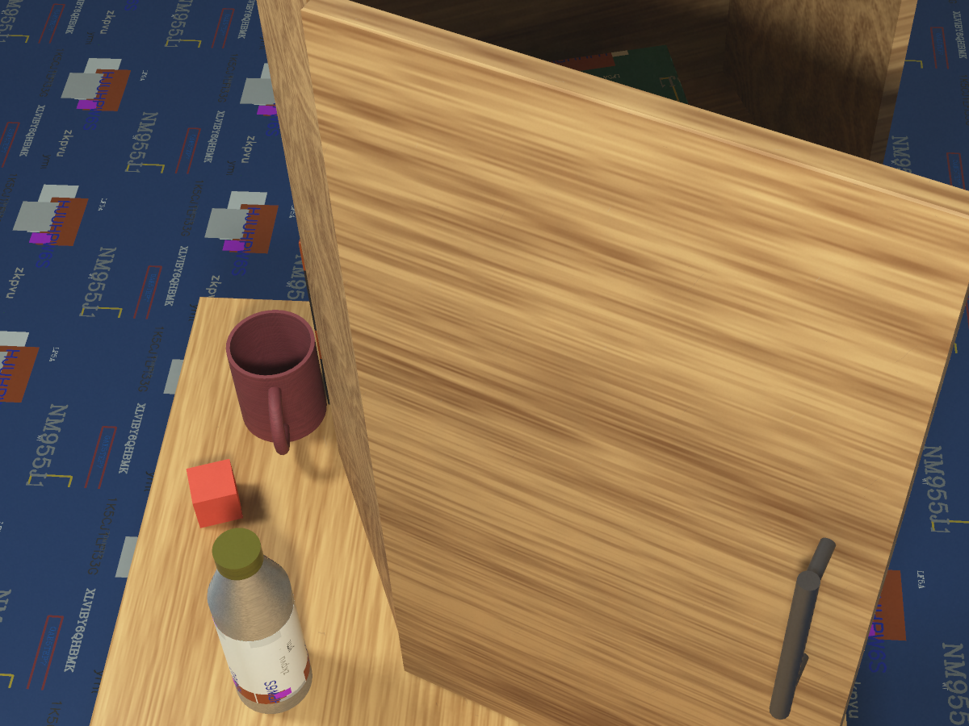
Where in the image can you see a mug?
(283, 394)

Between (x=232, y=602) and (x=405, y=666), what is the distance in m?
0.160

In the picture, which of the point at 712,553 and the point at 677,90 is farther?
the point at 677,90

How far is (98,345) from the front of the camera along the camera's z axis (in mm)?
2255

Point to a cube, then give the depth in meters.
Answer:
(214, 493), 1.199 meters

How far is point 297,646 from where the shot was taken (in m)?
1.083

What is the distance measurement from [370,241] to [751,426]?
0.656 ft

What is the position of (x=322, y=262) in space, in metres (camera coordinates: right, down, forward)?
(-0.095, -0.059, 0.956)

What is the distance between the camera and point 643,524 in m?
0.852

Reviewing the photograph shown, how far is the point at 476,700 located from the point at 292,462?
25.1 centimetres

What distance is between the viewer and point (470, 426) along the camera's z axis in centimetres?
86.2

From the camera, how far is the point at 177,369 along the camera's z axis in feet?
7.295

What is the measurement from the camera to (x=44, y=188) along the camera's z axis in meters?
2.452

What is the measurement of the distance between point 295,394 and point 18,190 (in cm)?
137.4

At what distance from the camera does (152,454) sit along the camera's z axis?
2.135 m

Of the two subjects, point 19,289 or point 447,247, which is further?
point 19,289

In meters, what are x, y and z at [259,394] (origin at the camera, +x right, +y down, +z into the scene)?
(-0.168, 0.024, 1.220)

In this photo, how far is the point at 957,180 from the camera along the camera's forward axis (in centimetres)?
239.2

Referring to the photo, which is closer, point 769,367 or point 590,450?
point 769,367
